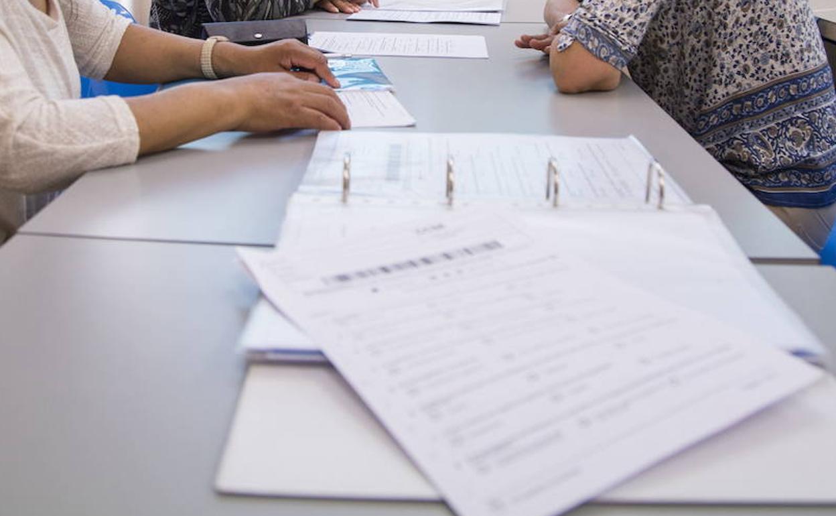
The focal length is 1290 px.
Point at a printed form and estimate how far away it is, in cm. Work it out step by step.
Location: (484, 168)
Opposite edges: (310, 161), (684, 195)
Apparent size = √((684 - 310)² + (195 - 161)²) = 376 px
True size ≈ 29.0 cm
Distance from the camera = focal length · true size / apparent size = 1290 · 29.0 / 376 = 99.5 cm
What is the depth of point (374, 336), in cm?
76.1
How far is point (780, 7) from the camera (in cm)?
122.9
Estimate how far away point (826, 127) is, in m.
1.236
